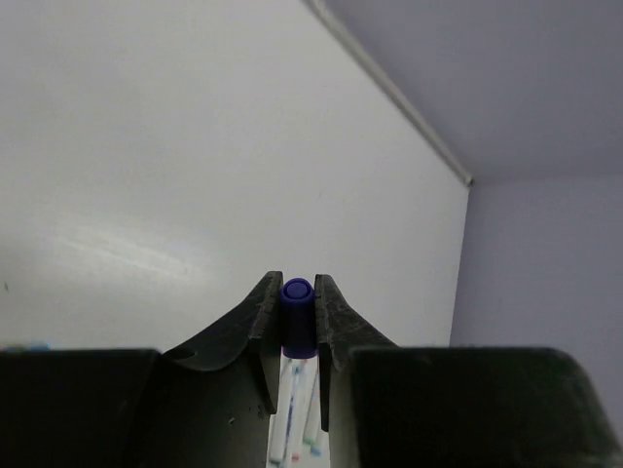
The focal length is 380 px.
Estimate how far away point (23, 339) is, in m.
0.233
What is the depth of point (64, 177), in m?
0.246
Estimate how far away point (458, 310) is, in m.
0.777
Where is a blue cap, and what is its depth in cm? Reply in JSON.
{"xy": [297, 296], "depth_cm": 11.9}
